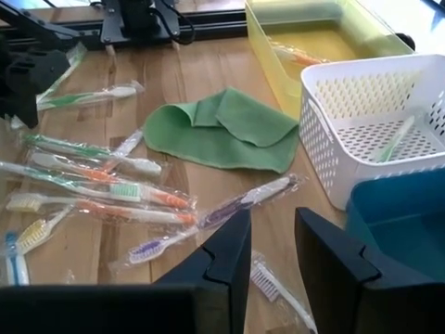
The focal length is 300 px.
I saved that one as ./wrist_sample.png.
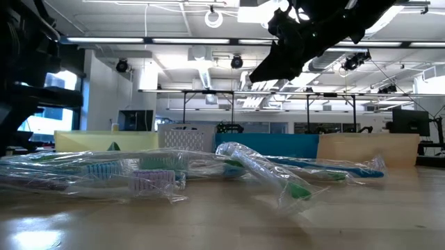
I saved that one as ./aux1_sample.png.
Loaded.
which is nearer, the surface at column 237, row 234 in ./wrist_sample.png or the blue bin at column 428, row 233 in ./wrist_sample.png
the surface at column 237, row 234 in ./wrist_sample.png
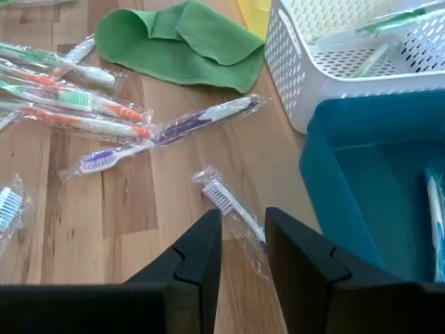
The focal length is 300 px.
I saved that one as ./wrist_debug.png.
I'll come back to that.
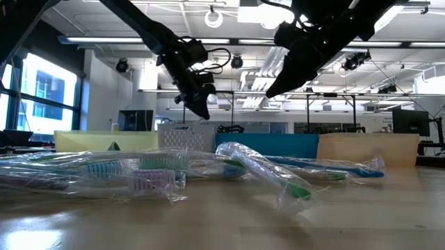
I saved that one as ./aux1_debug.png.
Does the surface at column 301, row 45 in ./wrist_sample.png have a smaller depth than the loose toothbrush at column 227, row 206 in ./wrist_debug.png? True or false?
false
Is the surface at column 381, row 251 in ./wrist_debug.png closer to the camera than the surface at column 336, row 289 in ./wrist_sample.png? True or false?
false
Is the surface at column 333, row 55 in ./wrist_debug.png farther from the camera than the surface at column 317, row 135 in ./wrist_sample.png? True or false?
true
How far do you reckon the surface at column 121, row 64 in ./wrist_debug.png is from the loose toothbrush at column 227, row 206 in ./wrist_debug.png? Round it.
0.20 m
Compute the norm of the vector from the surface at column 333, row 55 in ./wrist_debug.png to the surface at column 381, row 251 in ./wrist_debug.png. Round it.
0.24 m
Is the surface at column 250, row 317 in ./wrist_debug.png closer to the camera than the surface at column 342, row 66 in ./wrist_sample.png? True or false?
true
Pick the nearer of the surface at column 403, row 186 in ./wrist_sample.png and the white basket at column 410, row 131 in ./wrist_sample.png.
the surface at column 403, row 186 in ./wrist_sample.png
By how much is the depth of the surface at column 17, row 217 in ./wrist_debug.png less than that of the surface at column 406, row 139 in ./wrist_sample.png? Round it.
0.13 m
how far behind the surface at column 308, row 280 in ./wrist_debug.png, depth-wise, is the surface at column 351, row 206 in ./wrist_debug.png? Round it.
0.13 m
